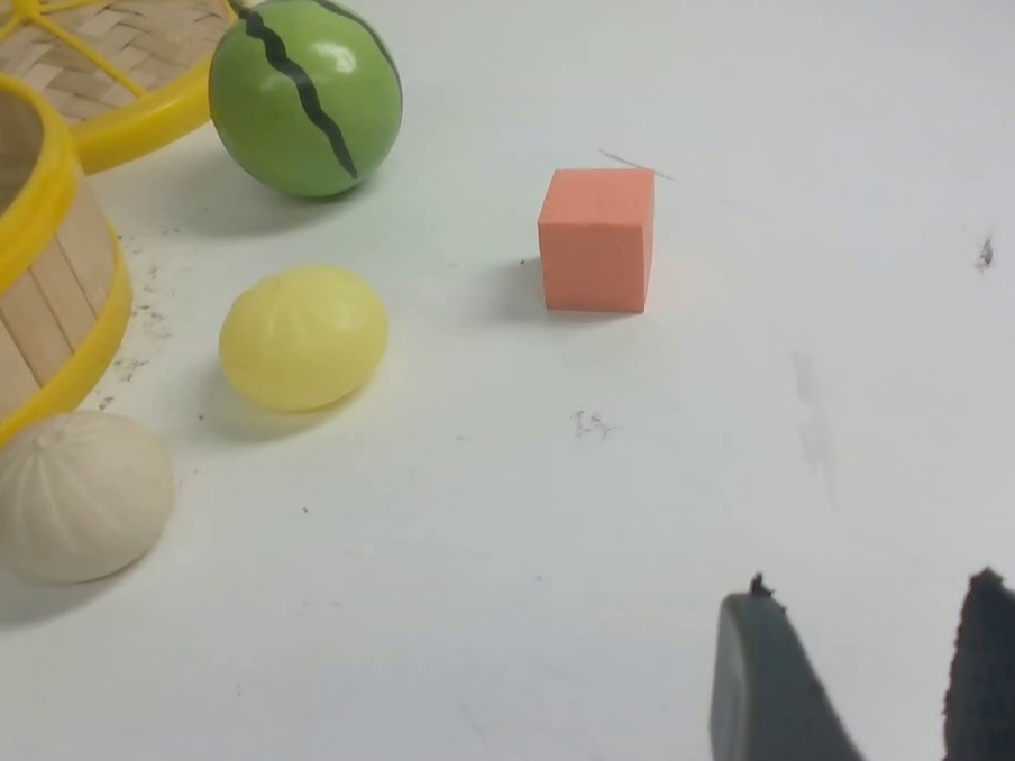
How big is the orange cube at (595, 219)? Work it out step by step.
Real size ≈ 4.6 cm
Opposite edges: (592, 311), (597, 170)
Size in the image = √((597 − 592)² + (311 − 170)²) = 141 px
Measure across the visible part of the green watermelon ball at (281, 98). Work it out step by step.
Real size ≈ 7.2 cm
Opposite edges: (210, 98), (402, 98)
Size in the image = 402 − 210 = 192 px
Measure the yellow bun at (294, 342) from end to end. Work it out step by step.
Real size ≈ 5.3 cm
Opposite edges: (223, 366), (386, 311)
Size in the image = √((386 − 223)² + (366 − 311)²) = 172 px
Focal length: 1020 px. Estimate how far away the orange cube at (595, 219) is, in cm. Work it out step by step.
Depth = focal length × real size / size in the image = 1020 × 4.6 / 141 = 33.3 cm
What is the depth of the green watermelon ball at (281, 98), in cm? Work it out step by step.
Depth = focal length × real size / size in the image = 1020 × 7.2 / 192 = 38.2 cm
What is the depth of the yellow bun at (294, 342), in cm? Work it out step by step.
Depth = focal length × real size / size in the image = 1020 × 5.3 / 172 = 31.4 cm
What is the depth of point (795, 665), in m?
0.096
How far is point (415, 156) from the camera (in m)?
0.437
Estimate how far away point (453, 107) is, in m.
0.463
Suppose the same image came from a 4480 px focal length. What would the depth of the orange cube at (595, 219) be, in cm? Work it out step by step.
Depth = focal length × real size / size in the image = 4480 × 4.6 / 141 = 146.2 cm
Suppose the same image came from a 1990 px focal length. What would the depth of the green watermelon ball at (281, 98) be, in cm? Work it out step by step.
Depth = focal length × real size / size in the image = 1990 × 7.2 / 192 = 74.6 cm
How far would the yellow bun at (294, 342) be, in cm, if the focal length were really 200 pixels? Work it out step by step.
Depth = focal length × real size / size in the image = 200 × 5.3 / 172 = 6.2 cm
